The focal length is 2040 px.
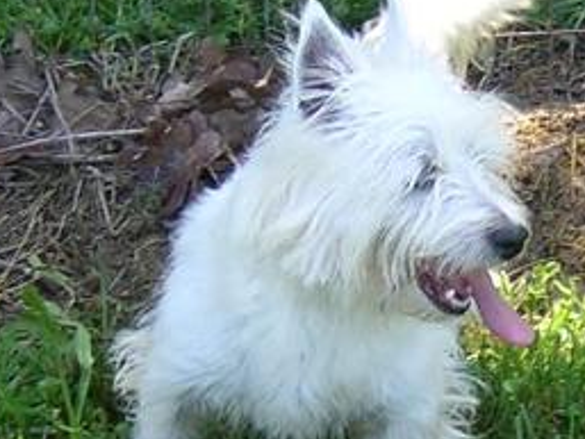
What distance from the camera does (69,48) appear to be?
5134mm

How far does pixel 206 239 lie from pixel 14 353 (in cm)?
59

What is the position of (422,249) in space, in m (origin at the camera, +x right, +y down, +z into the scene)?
(0.21, 0.05, 3.35)

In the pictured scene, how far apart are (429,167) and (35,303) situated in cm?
119

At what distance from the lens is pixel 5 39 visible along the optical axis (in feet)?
16.7

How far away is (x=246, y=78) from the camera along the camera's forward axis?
4.79 meters

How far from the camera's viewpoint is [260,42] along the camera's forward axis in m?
5.16

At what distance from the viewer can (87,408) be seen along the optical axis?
405 centimetres

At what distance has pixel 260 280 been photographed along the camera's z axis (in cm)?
359

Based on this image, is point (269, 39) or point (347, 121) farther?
point (269, 39)

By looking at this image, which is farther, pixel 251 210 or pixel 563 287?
pixel 563 287

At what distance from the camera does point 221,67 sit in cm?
483

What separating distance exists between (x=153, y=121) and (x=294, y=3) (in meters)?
0.65

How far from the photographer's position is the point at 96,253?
4570 mm

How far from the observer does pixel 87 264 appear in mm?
4541

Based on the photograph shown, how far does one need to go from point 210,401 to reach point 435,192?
2.29 ft

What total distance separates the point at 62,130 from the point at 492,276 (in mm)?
1362

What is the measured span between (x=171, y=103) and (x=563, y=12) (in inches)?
44.5

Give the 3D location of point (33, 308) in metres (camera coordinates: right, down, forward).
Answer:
(-0.54, 0.18, 4.23)

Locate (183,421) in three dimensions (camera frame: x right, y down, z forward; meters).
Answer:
(-0.21, 0.38, 3.84)

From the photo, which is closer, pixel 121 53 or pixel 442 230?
pixel 442 230
